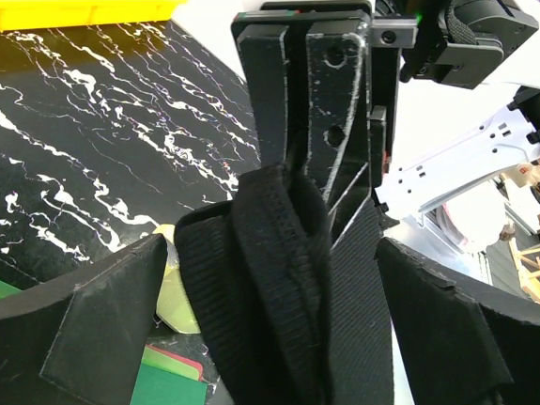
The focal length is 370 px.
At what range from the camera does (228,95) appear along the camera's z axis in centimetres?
67.5

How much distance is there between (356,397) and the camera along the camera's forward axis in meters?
0.151

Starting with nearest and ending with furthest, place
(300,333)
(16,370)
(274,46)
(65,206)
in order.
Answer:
(16,370) < (300,333) < (274,46) < (65,206)

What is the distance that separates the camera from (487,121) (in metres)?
0.433

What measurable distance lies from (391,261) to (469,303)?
49mm

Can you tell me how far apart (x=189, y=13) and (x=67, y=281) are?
753 millimetres

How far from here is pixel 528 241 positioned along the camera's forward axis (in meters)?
3.690

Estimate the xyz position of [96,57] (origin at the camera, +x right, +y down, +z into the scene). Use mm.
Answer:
(-254, -211, 532)

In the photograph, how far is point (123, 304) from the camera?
0.356 feet

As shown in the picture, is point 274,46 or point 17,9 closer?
point 274,46

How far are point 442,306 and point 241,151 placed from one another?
0.548 m

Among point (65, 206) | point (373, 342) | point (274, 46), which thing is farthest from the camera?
point (65, 206)

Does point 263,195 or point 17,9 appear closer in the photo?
point 263,195

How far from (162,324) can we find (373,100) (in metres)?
0.338

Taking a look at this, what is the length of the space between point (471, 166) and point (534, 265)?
3.809 m

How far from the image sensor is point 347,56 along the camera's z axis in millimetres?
136

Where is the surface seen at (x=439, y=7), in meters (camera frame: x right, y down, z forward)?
(0.102, -0.116, 0.213)

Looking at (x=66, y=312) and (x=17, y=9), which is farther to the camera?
(x=17, y=9)

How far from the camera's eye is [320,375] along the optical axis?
0.370 ft

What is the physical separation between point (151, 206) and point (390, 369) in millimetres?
369

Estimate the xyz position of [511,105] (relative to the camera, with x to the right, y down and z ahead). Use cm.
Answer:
(28.1, -11.3, 41.4)

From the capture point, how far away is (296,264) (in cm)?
11.0

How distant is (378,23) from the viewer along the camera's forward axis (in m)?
0.145
